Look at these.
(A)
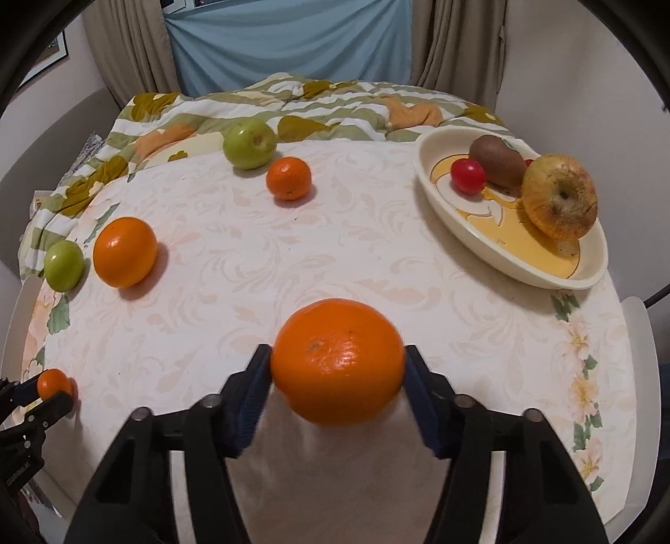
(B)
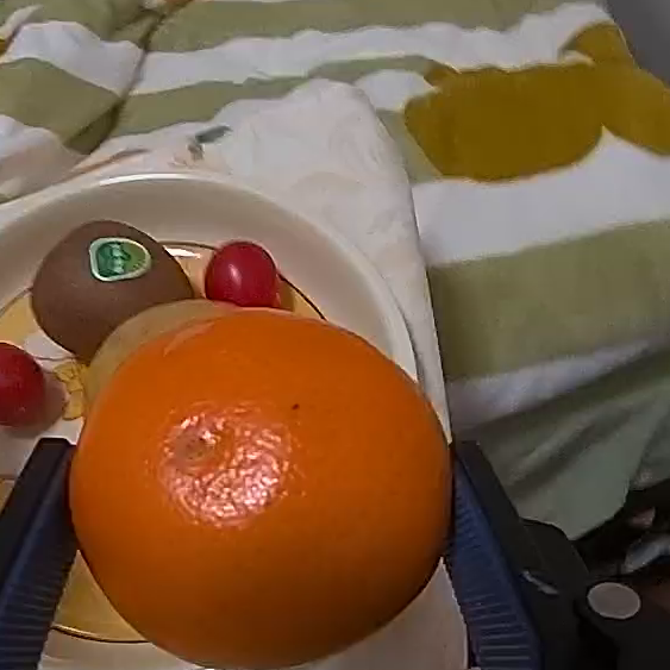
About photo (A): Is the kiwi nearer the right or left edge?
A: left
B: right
B: right

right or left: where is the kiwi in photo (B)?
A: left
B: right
A: left

